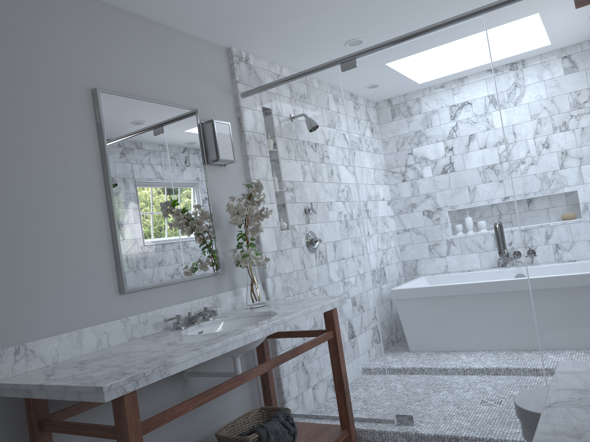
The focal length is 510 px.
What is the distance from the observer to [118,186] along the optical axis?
2.44 metres

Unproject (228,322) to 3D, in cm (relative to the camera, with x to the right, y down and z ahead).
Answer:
(-35, 54, 271)

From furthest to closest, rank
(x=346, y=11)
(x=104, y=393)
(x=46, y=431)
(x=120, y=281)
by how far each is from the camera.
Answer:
(x=346, y=11)
(x=120, y=281)
(x=46, y=431)
(x=104, y=393)

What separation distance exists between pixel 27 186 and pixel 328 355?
14.0 ft

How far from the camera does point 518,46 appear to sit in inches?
275

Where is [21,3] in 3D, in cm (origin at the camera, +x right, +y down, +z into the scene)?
(-117, -93, 218)

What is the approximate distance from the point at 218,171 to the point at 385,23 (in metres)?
1.48

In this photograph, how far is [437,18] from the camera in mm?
3402

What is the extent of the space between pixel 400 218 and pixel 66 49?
5430 mm

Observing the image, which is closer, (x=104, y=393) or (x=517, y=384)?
(x=104, y=393)

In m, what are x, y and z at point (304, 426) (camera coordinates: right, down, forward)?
(0.05, 1.17, 2.92)

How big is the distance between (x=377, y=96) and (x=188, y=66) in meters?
5.28

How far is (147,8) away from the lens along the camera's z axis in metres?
2.69

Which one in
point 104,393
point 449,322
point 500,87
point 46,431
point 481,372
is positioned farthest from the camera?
point 500,87

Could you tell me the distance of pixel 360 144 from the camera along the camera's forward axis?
24.2 feet

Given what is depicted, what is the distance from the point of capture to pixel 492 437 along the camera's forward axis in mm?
2533

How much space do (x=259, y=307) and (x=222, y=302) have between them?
22cm

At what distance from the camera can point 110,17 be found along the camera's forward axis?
2582mm

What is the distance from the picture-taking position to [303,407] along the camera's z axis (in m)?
5.64

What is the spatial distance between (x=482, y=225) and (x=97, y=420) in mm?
5366

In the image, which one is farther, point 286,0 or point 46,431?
point 286,0

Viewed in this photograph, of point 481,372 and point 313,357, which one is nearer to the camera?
point 481,372

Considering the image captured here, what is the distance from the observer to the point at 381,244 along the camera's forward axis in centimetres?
674
